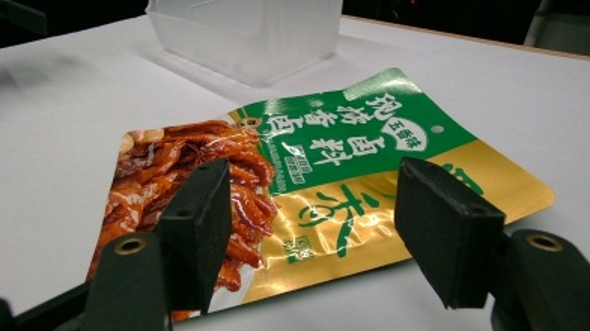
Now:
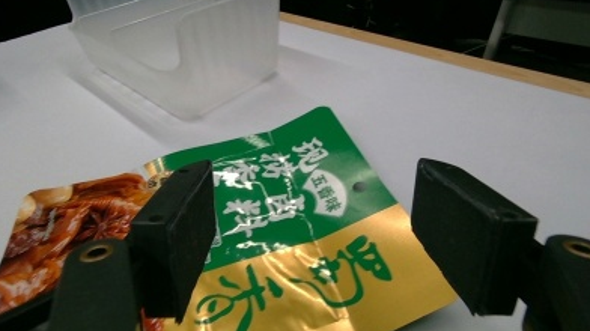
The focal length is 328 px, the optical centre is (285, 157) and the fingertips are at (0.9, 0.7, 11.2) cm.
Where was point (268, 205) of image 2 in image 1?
[351, 143]
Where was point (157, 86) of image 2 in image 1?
[232, 53]
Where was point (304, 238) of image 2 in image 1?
[390, 167]
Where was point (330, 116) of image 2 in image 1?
[401, 75]
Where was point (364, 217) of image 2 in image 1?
[447, 150]
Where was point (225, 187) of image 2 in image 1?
[308, 129]
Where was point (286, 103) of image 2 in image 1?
[348, 73]
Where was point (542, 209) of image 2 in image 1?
out of view
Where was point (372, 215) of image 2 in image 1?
[455, 149]
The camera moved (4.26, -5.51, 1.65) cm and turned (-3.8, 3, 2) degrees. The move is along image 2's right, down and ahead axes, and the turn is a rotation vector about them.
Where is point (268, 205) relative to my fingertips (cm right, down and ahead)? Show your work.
Match in image 1: (351, 143)
Lens distortion: small
With the camera's turn undone = (351, 143) rotated by (3.8, -3, -2) degrees = (333, 119)
Shift in y = 119 - 205 = -86 px
Pixels from centre = 119 - 157 = -38 px
Depth = (focal length * move down - pixels from centre * move ahead) / shift = (328 * (-5.51) - (-38) * 1.65) / (-86) = (-1807.28 - (-62.7)) / (-86) = -1744.58 / (-86) = 20.3 cm
Right of the camera = (x - centre x) * depth / focal length = (268 - 285) * 20.3 / 328 = -1.1 cm
Down from the camera = (y - centre y) * depth / focal length = (205 - 157) * 20.3 / 328 = 3.0 cm
Offset = (right, down, depth) - fingertips = (-1.1, 3.0, 20.3) - (0.9, 0.7, 11.2) = (-2.0, 2.3, 9.1) cm
If I closed now, would that point be between the fingertips? no
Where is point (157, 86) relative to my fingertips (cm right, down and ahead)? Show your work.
Match in image 1: (232, 53)
Lens distortion: small
With the camera's turn undone = (232, 53) rotated by (3.8, -3, -2) degrees = (209, 30)
Shift in y = 30 - 86 = -56 px
Pixels from centre = 30 - 157 = -127 px
Depth = (focal length * move down - pixels from centre * move ahead) / shift = (328 * (-5.51) - (-127) * 1.65) / (-56) = (-1807.28 - (-209.55)) / (-56) = -1597.73 / (-56) = 28.5 cm
Right of the camera = (x - centre x) * depth / focal length = (157 - 285) * 28.5 / 328 = -11.1 cm
Down from the camera = (y - centre y) * depth / focal length = (86 - 157) * 28.5 / 328 = -6.2 cm
Offset = (right, down, depth) - fingertips = (-11.1, -6.2, 28.5) - (0.9, 0.7, 11.2) = (-12.0, -6.9, 17.3) cm
If I closed now, would that point be between the fingertips? no
